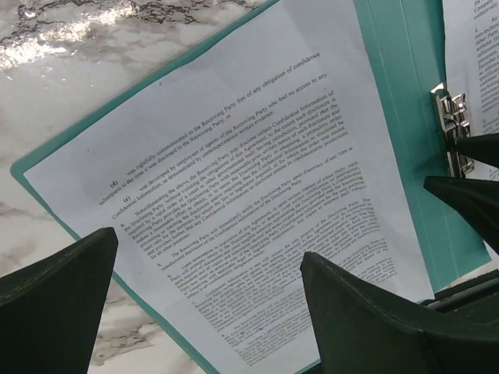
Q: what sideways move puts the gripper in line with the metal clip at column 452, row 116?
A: 178 millimetres to the right.
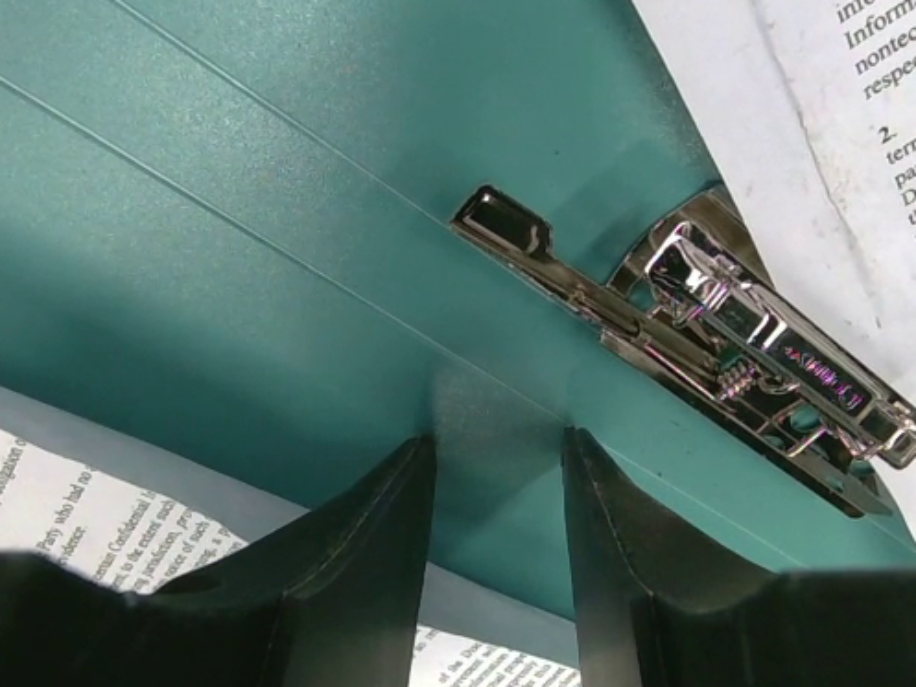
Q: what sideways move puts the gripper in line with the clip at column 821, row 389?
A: 61 millimetres to the right.
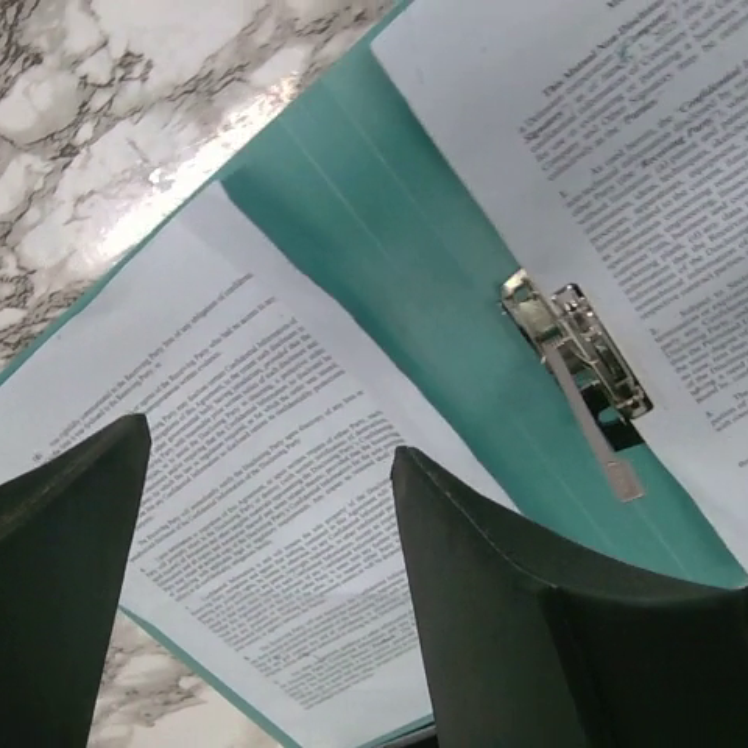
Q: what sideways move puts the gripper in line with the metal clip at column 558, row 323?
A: 116 millimetres to the right.
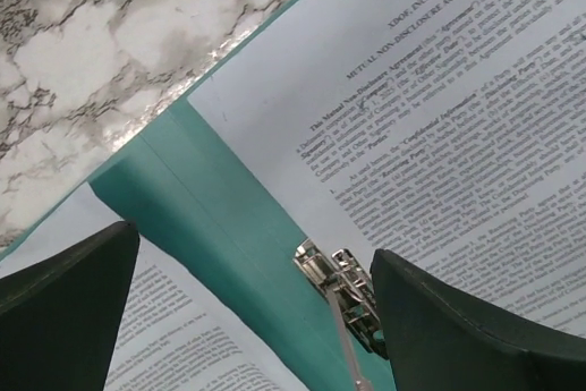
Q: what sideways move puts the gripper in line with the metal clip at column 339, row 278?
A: 49 millimetres to the right.
